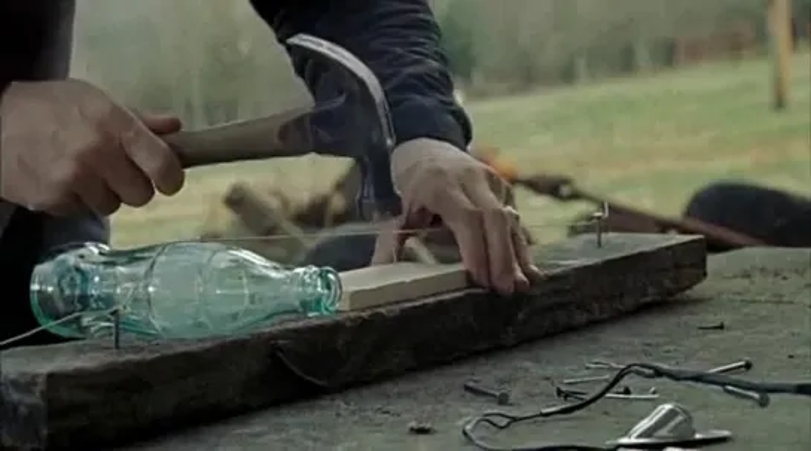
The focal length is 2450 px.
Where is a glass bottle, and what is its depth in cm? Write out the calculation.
Position in the image: (174, 290)
Opposite edges: (31, 290), (338, 290)
Span in pixels = 338 - 31 = 307 px
Real span ≈ 19.5 cm
Distance from the camera = focal length × real span / span in pixels = 2450 × 19.5 / 307 = 155.6 cm
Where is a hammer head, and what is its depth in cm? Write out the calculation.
Position in the image: (350, 115)
Opposite edges: (313, 36), (393, 213)
Span in pixels = √((393 - 313)² + (213 - 36)²) = 194 px
Real span ≈ 12.9 cm
Distance from the camera = focal length × real span / span in pixels = 2450 × 12.9 / 194 = 162.9 cm
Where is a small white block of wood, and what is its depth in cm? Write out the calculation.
Position in the image: (399, 283)
Opposite edges: (344, 290), (466, 274)
Span in pixels = √((466 - 344)² + (290 - 274)²) = 123 px
Real span ≈ 8.4 cm
Distance from the camera = focal length × real span / span in pixels = 2450 × 8.4 / 123 = 167.3 cm
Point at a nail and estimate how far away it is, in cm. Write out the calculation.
Position in the image: (749, 396)
Opposite edges: (723, 387), (770, 402)
Span in pixels = √((770 - 723)² + (402 - 387)²) = 49 px
Real span ≈ 3.0 cm
Distance from the camera = focal length × real span / span in pixels = 2450 × 3.0 / 49 = 150.0 cm
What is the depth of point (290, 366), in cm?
153.5
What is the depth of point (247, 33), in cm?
229.9
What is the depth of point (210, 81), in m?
2.300
